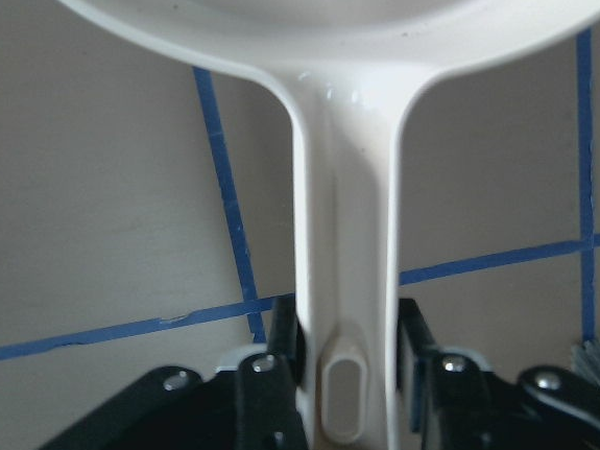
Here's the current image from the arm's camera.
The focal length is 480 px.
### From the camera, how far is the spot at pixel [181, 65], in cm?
28.1 cm

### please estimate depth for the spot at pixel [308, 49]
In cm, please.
15.0 cm

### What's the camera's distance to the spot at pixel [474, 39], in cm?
14.9 cm

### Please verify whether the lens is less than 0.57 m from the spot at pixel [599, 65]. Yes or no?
yes

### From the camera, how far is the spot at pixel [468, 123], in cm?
30.5 cm

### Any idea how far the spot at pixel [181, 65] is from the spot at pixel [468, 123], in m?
0.181 m

